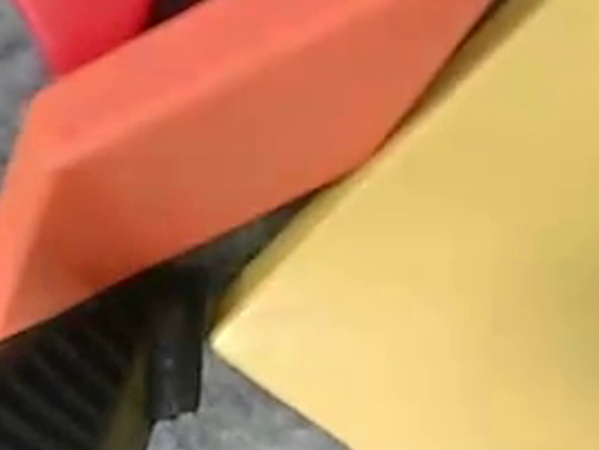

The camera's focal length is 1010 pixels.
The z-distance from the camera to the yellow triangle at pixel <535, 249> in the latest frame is 11 cm.
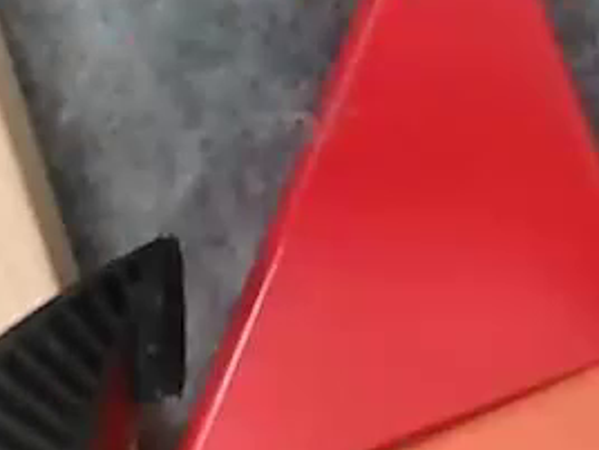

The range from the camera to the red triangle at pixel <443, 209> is 12 cm.
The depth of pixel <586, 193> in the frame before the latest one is 10 cm.
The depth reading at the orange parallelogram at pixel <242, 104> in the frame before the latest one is 8 cm.
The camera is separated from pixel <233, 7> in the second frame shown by 12 cm.
